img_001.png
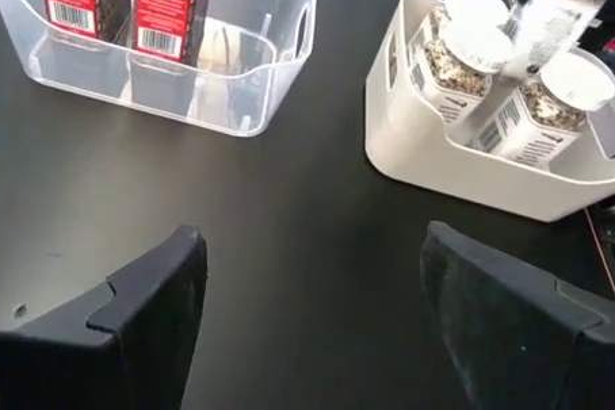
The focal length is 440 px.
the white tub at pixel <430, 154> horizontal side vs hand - Right.
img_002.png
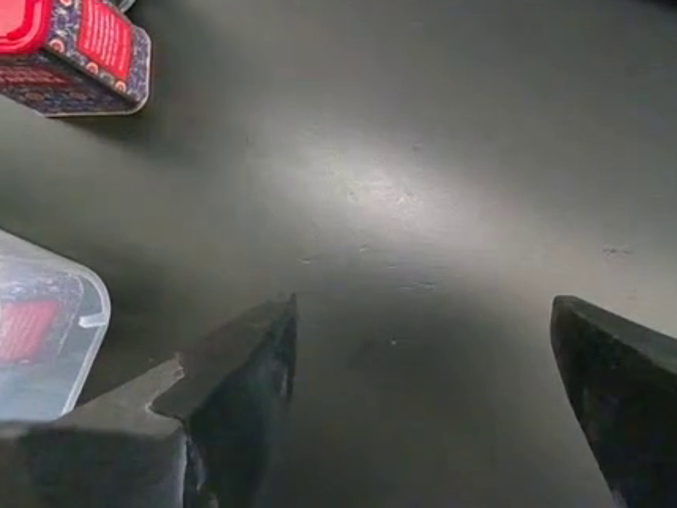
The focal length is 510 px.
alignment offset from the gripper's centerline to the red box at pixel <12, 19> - Left 14.7 cm, then up 6.2 cm.
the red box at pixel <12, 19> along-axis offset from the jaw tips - 11.0 cm.
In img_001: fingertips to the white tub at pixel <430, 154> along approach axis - 19.4 cm.
